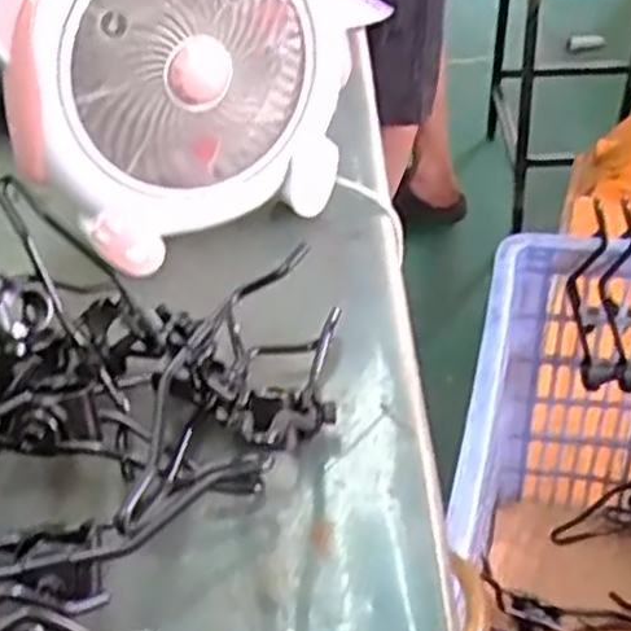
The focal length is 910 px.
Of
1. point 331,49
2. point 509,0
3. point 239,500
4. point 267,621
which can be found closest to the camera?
point 267,621

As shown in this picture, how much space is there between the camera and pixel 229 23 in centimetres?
61.7

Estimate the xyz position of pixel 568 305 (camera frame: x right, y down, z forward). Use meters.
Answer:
(0.254, -0.011, 0.938)

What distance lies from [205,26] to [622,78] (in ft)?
5.293

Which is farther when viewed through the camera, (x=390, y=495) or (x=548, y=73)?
(x=548, y=73)

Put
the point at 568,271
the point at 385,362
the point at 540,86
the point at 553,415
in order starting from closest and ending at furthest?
the point at 385,362 → the point at 568,271 → the point at 553,415 → the point at 540,86

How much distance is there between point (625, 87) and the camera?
6.506 ft

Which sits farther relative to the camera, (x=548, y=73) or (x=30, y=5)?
(x=548, y=73)

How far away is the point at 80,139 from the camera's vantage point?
60.6 centimetres

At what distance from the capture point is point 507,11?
1.800 metres

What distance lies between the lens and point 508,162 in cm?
196.7

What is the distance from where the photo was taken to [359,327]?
62.2 centimetres

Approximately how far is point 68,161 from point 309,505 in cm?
28.4

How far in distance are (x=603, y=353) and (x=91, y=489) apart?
0.612 meters

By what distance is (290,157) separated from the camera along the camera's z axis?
2.245ft

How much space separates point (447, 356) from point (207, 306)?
1.024 metres

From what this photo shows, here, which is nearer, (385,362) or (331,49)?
(385,362)

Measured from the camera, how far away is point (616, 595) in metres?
1.047

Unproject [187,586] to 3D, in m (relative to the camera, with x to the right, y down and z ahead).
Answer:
(-0.069, 0.145, 0.489)

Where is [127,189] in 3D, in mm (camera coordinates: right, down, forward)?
(-133, -89, 638)

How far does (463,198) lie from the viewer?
6.335 ft

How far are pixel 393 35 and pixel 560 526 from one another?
76.0 centimetres

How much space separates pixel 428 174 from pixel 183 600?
1.488 metres
